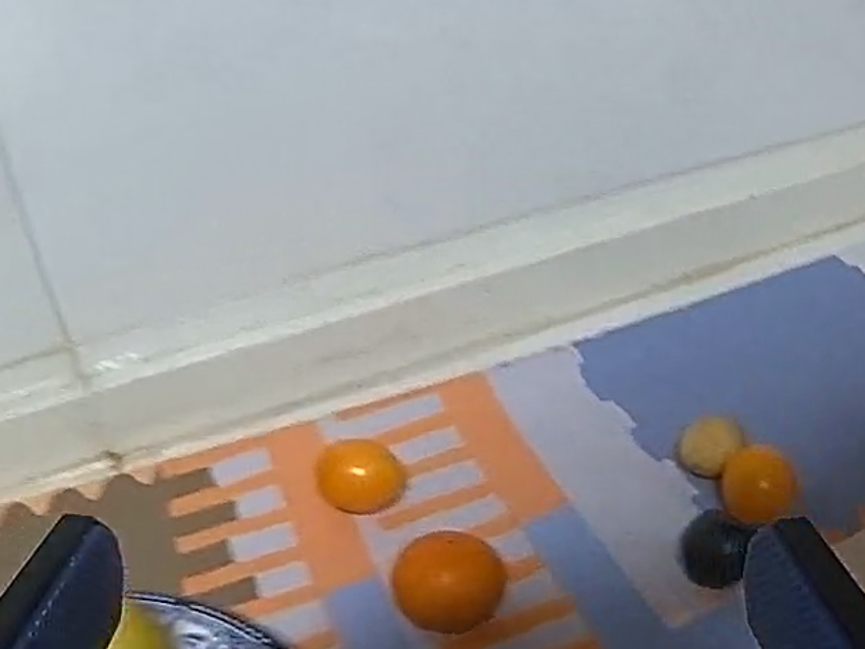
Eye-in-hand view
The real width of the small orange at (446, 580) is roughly 4.1 centimeters.
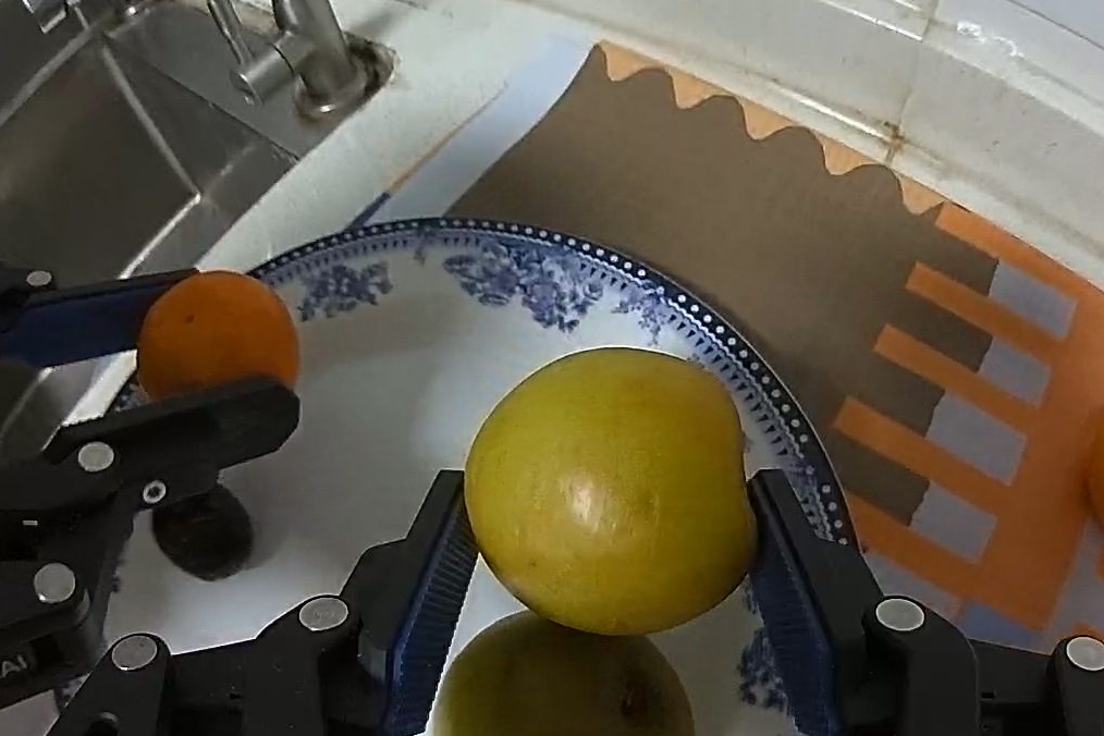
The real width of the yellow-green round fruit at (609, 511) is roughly 4.4 centimeters.
